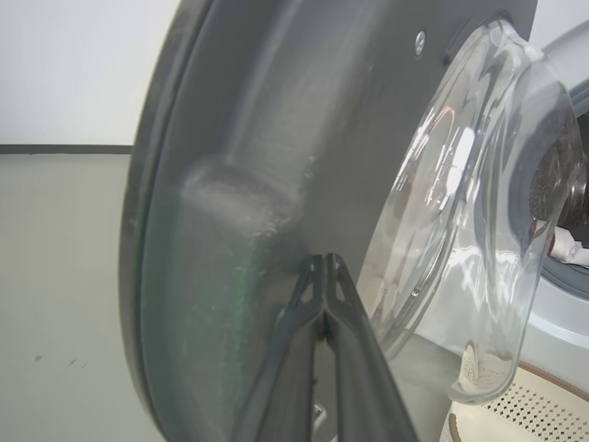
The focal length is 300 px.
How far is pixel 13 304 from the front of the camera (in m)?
0.63

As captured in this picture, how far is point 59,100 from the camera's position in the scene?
3.411 feet

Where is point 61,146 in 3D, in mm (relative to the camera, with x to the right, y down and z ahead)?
(-827, -264, 1133)

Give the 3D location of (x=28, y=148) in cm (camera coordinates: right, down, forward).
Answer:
(-93.8, -25.4, 112.2)

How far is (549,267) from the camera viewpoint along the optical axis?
0.43 m

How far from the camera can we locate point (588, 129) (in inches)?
23.47

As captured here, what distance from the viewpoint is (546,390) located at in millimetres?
474

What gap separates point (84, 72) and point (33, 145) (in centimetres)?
34.2

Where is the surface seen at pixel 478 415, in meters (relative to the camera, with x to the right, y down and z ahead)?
(0.373, 0.395, 0.541)

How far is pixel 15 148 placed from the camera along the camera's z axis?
1115mm

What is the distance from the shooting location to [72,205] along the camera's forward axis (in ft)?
3.11

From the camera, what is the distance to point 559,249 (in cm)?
44.4

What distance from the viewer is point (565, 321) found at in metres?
0.44
